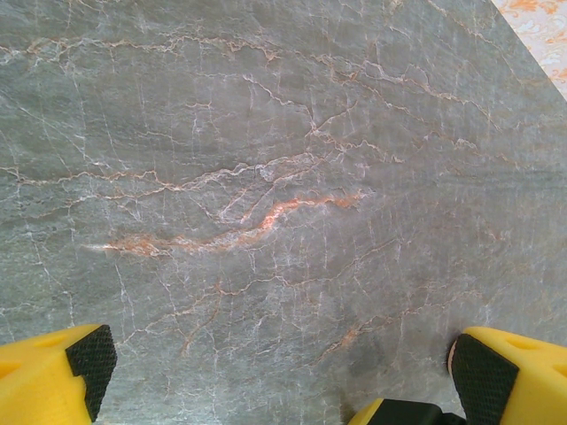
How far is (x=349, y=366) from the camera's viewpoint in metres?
0.258

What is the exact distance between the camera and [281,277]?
8.60 inches

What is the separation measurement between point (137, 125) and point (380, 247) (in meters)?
0.192

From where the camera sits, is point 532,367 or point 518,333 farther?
point 518,333

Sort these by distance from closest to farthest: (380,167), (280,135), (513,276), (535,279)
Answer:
1. (280,135)
2. (380,167)
3. (513,276)
4. (535,279)

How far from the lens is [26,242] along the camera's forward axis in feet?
0.475

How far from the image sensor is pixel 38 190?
0.480ft

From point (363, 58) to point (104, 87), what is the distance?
17.6cm

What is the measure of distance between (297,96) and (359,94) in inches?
2.21

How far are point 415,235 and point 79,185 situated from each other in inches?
9.81

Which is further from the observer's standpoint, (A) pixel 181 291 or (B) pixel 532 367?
(A) pixel 181 291

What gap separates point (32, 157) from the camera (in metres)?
0.144

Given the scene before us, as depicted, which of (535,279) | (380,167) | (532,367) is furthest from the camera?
(535,279)

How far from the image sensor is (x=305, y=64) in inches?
8.70

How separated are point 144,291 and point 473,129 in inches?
12.93

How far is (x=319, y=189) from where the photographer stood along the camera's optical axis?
0.232 meters

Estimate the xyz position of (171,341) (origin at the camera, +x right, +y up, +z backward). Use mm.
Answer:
(-56, -67, -182)

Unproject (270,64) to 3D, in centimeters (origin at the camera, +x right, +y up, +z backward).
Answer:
(-0.5, 8.9, -20.6)

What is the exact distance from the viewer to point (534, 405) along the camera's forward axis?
6.5 centimetres

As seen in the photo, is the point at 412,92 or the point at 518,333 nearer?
the point at 412,92

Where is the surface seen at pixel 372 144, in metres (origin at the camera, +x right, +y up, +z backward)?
(0.069, 0.051, -0.259)

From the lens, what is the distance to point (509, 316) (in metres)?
0.404

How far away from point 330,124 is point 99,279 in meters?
0.166
